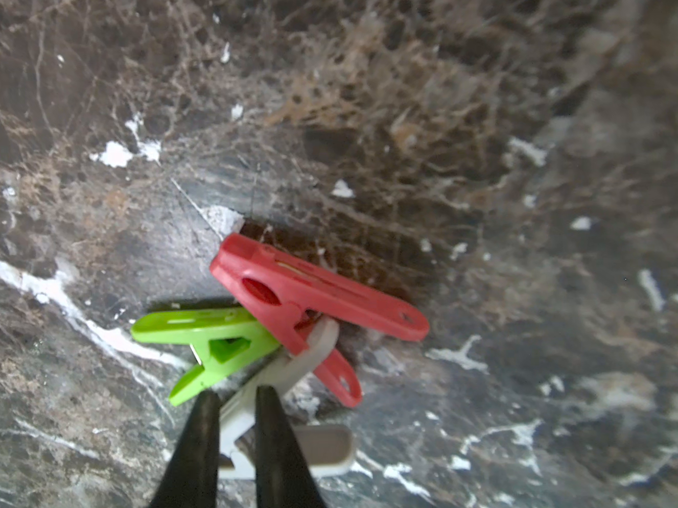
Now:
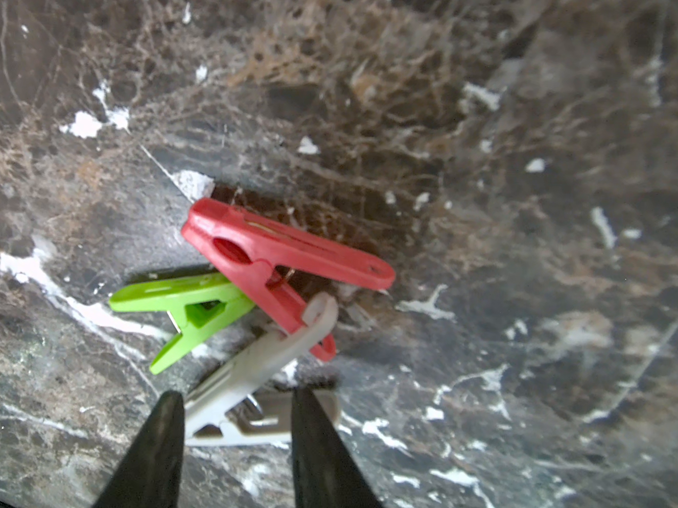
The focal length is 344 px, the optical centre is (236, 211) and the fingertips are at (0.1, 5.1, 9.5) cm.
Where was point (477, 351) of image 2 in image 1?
[509, 404]
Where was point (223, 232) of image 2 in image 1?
[252, 273]
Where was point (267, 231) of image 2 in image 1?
[298, 273]
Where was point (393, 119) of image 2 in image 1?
[433, 168]
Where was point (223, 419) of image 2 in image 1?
[233, 448]
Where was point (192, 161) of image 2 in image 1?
[223, 196]
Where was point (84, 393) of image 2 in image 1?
[98, 415]
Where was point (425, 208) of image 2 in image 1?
[462, 258]
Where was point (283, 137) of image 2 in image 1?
[317, 178]
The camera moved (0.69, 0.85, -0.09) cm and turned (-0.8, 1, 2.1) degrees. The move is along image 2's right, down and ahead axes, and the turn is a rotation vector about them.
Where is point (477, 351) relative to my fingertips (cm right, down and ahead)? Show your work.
Same point in image 1: (509, 404)
Lens distortion: small
Without the rotation = (509, 404) rotated by (0.8, -1, -2.1) degrees = (504, 385)
Parallax in y = 385 − 351 = 34 px
Pixels from centre = 385 − 211 = 174 px
Depth = (focal length × move down − pixels from centre × move ahead) ÷ parallax = (344 × 0.85 − 174 × (-0.09)) ÷ 34 = (292.4 − (-15.66)) ÷ 34 = 308.06 ÷ 34 = 9.1 cm
Right of the camera ≈ 6.4 cm
Down from the camera ≈ 3.4 cm
Offset = (right, down, depth) − fingertips = (6.4, 3.4, 9.1) − (0.1, 5.1, 9.5) = (6.3, -1.7, -0.4) cm
Between the fingers? no
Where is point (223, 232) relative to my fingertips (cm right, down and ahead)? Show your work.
Same point in image 1: (252, 273)
Lens distortion: small
Without the rotation = (252, 273) rotated by (0.8, -1, -2.1) degrees = (248, 267)
Parallax in y = 267 − 232 = 35 px
Pixels from centre = 267 − 211 = 56 px
Depth = (focal length × move down − pixels from centre × move ahead) ÷ parallax = (344 × 0.85 − 56 × (-0.09)) ÷ 35 = (292.4 − (-5.04)) ÷ 35 = 297.44 ÷ 35 = 8.5 cm
Right of the camera = (x − centre x) × depth ÷ focal length = (223 − 236) × 8.5 ÷ 344 = -0.3 cm
Down from the camera = (y − centre y) × depth ÷ focal length = (232 − 211) × 8.5 ÷ 344 = 0.5 cm
Offset = (right, down, depth) − fingertips = (-0.3, 0.5, 8.5) − (0.1, 5.1, 9.5) = (-0.4, -4.6, -1.0) cm
Between the fingers? no
